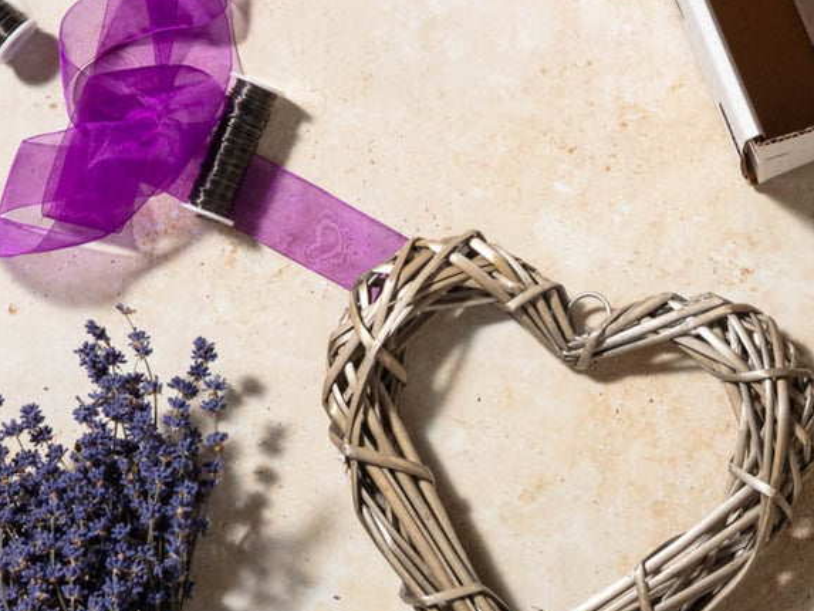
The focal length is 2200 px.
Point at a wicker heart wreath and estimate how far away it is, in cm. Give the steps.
Position in the image: (428, 527)
Opposite edges: (328, 371), (755, 552)
Apparent size = √((755 - 328)² + (552 - 371)²) = 464 px
Real size ≈ 21.9 cm
Distance from the camera = focal length · real size / apparent size = 2200 · 21.9 / 464 = 103.8 cm
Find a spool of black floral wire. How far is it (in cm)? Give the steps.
Position in the image: (232, 149)
Opposite edges: (206, 218), (256, 83)
Apparent size = √((256 - 206)² + (218 - 83)²) = 144 px
Real size ≈ 7.0 cm
Distance from the camera = focal length · real size / apparent size = 2200 · 7.0 / 144 = 106.9 cm
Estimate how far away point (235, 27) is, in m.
1.09
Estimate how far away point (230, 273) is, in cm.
108.7
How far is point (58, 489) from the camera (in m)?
1.03
